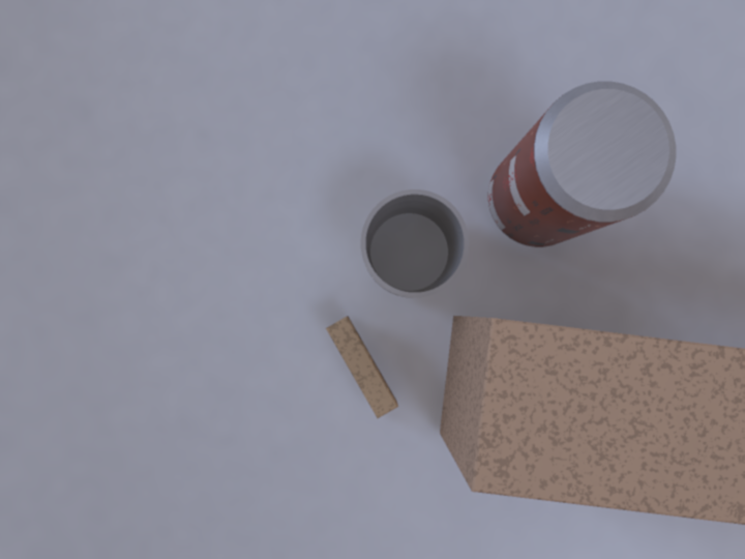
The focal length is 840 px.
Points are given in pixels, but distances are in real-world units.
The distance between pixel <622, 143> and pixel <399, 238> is 15.4cm.
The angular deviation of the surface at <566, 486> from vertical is 90 deg.
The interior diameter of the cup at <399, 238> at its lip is 4.5cm.
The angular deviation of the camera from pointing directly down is 2 deg.
